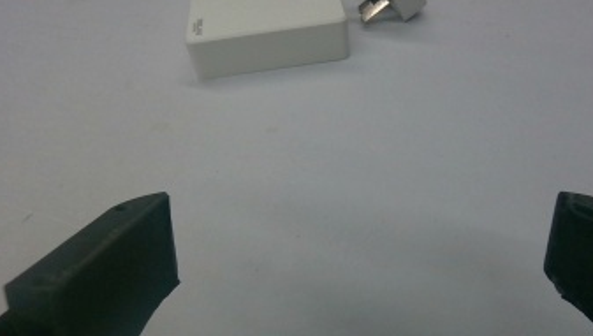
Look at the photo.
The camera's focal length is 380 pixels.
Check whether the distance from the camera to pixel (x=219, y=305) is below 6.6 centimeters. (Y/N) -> N
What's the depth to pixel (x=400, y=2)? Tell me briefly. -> Looking through the camera, pixel (x=400, y=2) is about 21.8 centimeters away.
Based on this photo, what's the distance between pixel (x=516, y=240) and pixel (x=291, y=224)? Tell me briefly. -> The distance from pixel (x=516, y=240) to pixel (x=291, y=224) is 8.8 centimeters.
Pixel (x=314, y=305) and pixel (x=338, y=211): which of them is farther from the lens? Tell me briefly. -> Measured from the camera, the farther of pixel (x=314, y=305) and pixel (x=338, y=211) is pixel (x=338, y=211).
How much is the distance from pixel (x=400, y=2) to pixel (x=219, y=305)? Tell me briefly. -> The direct distance between pixel (x=400, y=2) and pixel (x=219, y=305) works out to 18.7 centimeters.
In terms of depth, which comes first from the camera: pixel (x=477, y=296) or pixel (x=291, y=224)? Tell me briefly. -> Weighing pixel (x=477, y=296) against pixel (x=291, y=224) for camera distance, the nearer is pixel (x=477, y=296).
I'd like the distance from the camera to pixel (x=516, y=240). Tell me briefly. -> Pixel (x=516, y=240) lies at roughly 14.0 centimeters from the camera.
